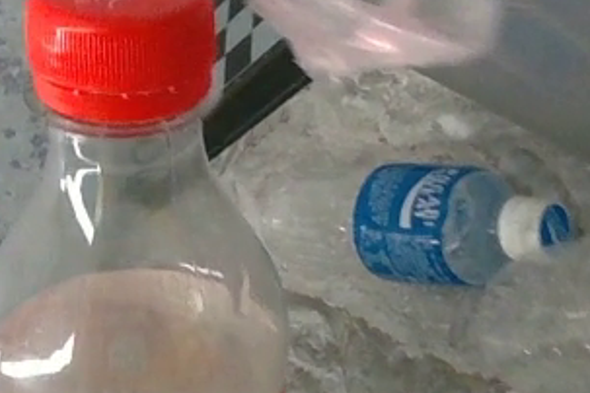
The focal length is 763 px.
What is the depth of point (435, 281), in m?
0.396
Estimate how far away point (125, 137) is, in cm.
12.5
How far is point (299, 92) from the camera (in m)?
0.648
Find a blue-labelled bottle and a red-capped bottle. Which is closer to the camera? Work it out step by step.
Blue-labelled bottle: pixel (442, 226), depth ≈ 37.5 cm
Red-capped bottle: pixel (127, 339), depth ≈ 13.5 cm
Depths: 13.5 < 37.5
Closer: red-capped bottle
